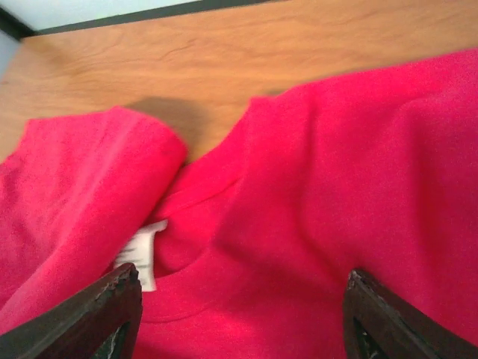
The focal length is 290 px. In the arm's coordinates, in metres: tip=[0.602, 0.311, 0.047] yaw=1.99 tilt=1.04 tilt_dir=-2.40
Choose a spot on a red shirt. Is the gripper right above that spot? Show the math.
Red shirt: at (340, 173)
Going straight down, the gripper lands at: (270, 284)
Gap right in the image: about 0.033 m
Gap up in the image: about 0.038 m
Image right, in the arm's axes = (cos(yaw), sin(yaw)) = (cos(1.99), sin(1.99)) = (-0.407, 0.913)
Image up, in the arm's axes = (-sin(yaw), cos(yaw)) = (-0.913, -0.407)
Move = gap right * image right + gap up * image up = 0.033 * (-0.407, 0.913) + 0.038 * (-0.913, -0.407) = (-0.048, 0.015) m
Goal = tip + move = (0.602, 0.311) + (-0.048, 0.015) = (0.554, 0.326) m
Distance to move = sqrt((-0.048)^2 + 0.015^2) = 0.050 m
Lined up (within 0.02 m)? 0.050 >= 0.02, so no
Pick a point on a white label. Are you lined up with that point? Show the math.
White label: at (137, 253)
Going straight down, the gripper lands at: (270, 284)
Gap right in the image: about -0.067 m
Gap up in the image: about 0.018 m
Image right, in the arm's axes = (cos(yaw), sin(yaw)) = (cos(1.99), sin(1.99)) = (-0.407, 0.913)
Image up, in the arm's axes = (-sin(yaw), cos(yaw)) = (-0.913, -0.407)
Move = gap right * image right + gap up * image up = -0.067 * (-0.407, 0.913) + 0.018 * (-0.913, -0.407) = (0.011, -0.068) m
Goal = tip + move = (0.602, 0.311) + (0.011, -0.068) = (0.613, 0.243) m
Distance to move = sqrt(0.011^2 + (-0.068)^2) = 0.069 m
Lined up (within 0.02 m)? 0.069 >= 0.02, so no
